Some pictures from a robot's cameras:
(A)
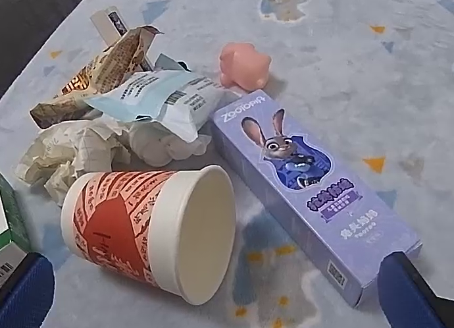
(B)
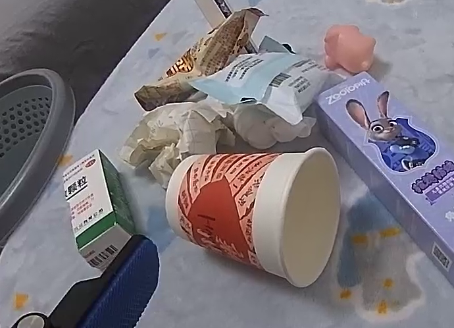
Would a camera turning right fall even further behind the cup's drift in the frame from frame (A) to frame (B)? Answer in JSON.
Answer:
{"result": "no"}
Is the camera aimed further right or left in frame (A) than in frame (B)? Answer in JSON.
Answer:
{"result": "right"}
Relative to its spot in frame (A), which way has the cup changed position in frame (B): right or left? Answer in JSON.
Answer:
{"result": "right"}
